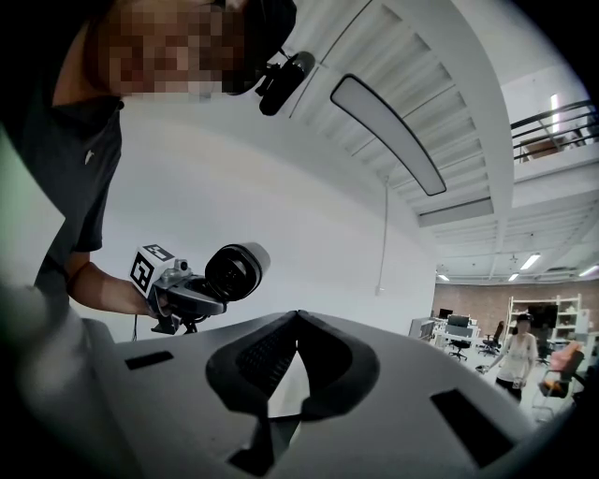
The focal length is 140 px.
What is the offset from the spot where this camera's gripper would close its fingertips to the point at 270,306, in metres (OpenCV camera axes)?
(-0.150, 0.313, 0.614)

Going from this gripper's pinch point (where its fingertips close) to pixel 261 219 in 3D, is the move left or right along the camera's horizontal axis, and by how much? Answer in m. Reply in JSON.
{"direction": "left", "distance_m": 0.201}

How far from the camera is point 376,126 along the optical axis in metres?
0.581

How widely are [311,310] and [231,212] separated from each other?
725 mm

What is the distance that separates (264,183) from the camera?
0.775 meters

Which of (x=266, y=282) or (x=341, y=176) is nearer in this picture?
(x=266, y=282)

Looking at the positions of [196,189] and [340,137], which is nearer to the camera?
[196,189]

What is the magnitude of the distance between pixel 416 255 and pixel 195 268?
214.3cm

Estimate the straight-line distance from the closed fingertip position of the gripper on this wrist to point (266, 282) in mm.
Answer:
668

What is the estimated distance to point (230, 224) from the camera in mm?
683

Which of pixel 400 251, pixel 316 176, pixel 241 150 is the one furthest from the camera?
pixel 400 251

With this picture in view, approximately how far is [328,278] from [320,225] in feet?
1.135

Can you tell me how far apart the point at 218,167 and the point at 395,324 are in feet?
6.668

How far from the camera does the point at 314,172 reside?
925 millimetres

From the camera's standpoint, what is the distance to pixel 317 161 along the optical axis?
37.40 inches

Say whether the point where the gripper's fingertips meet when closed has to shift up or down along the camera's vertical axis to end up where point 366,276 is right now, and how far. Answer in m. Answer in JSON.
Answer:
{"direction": "down", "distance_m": 0.242}

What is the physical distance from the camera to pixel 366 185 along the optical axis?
115.2cm

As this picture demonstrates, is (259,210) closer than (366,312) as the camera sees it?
Yes

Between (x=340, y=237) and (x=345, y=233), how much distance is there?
0.062 meters

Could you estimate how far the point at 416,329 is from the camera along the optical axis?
1.339 m

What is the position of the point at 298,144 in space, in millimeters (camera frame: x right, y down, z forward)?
(-12, -676, 896)

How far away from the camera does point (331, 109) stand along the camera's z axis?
2.595ft

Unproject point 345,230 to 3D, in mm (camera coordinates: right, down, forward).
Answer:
(332, -63, 990)

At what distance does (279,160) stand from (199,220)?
58.8cm

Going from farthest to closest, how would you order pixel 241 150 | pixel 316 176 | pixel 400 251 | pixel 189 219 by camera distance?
pixel 400 251 > pixel 316 176 > pixel 241 150 > pixel 189 219

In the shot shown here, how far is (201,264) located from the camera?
0.606 metres

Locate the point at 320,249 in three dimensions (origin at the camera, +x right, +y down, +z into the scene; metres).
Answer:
(0.132, 0.063, 0.885)
